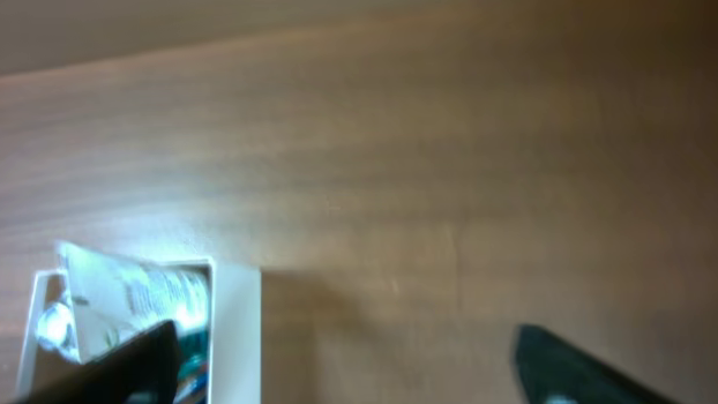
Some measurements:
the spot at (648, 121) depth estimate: 40.6 cm
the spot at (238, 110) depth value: 48.6 cm
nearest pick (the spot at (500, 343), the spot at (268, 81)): the spot at (500, 343)
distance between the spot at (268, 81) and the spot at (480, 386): 43.3 cm
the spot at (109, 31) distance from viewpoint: 49.2 cm
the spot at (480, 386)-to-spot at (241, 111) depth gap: 12.3 cm
